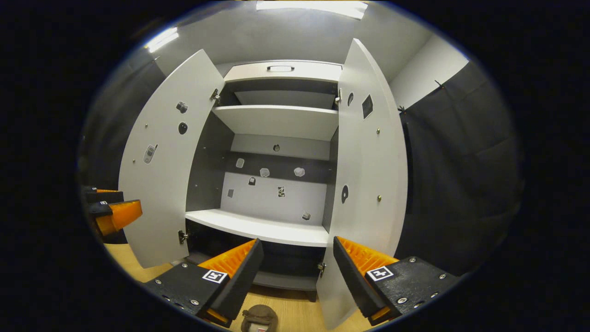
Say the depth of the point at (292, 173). 69.2 cm.
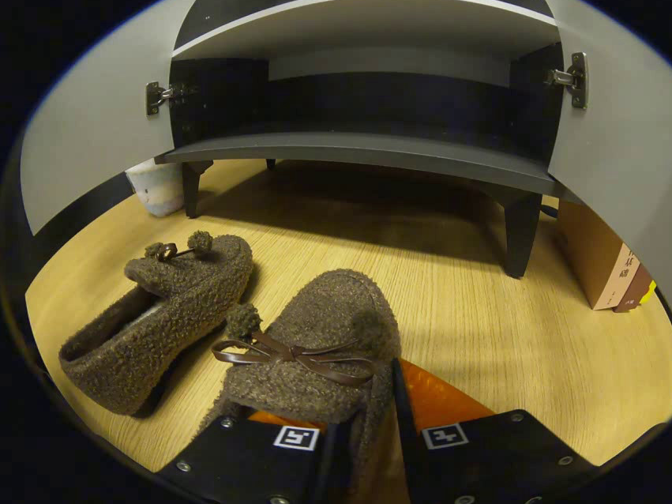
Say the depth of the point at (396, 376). 11.2 cm.
